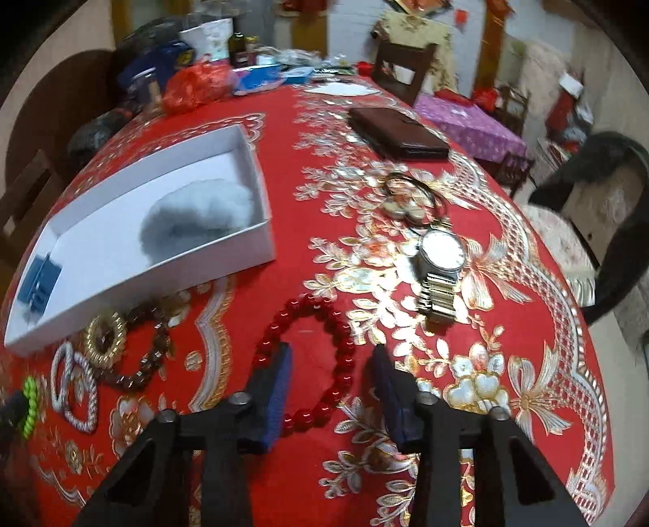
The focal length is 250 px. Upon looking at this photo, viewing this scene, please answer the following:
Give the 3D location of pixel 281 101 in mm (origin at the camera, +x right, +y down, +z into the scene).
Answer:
(-94, -389, 408)

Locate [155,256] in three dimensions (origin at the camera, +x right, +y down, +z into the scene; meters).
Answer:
(-0.117, -0.022, 0.141)

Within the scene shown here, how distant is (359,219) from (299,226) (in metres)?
0.046

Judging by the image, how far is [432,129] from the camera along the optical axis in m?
0.318

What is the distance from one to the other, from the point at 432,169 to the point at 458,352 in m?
0.204

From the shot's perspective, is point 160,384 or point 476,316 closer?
point 160,384

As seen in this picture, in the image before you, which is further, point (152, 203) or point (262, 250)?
point (152, 203)

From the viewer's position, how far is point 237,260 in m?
0.149

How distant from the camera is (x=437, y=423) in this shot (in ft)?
0.205

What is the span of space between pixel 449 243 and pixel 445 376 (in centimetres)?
8.9

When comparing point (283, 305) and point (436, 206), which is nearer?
point (283, 305)

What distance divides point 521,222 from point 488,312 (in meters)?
0.135

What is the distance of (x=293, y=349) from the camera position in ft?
0.430

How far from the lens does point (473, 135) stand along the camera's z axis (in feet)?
4.291

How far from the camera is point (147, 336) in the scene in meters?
0.132

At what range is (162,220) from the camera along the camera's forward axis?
0.409ft

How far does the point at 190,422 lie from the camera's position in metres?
0.066
